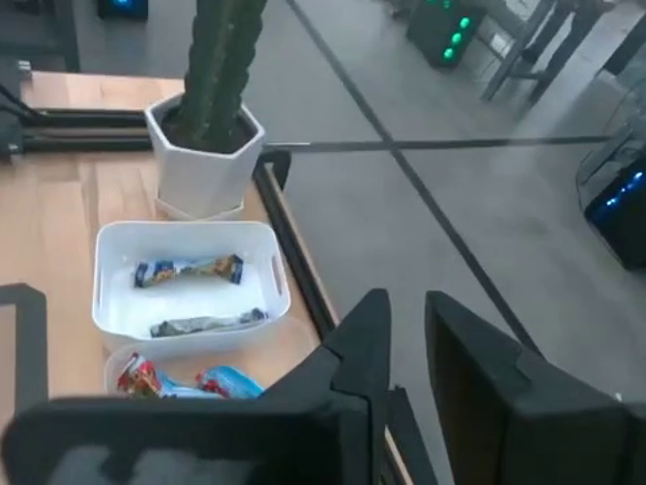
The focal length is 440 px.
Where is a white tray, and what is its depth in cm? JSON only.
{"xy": [131, 309], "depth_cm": 50.6}
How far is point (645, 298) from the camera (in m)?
2.42
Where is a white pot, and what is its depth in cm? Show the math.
Pixel: (203, 175)
Endpoints: (155, 156), (257, 156)
Apparent span = 257 − 155 = 102 px
True span ≈ 12.4 cm
Depth = focal length × true span ÷ apparent span = 440 × 12.4 ÷ 102 = 53.5 cm
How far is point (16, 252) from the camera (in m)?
0.51
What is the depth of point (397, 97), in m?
2.92
